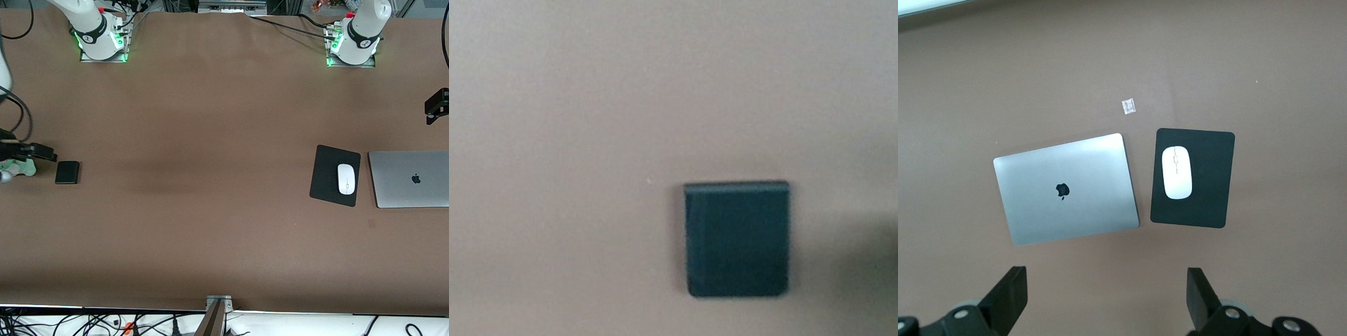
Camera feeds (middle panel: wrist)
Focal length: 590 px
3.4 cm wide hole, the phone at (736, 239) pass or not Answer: no
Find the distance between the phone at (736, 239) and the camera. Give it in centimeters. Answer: 42.0 cm.
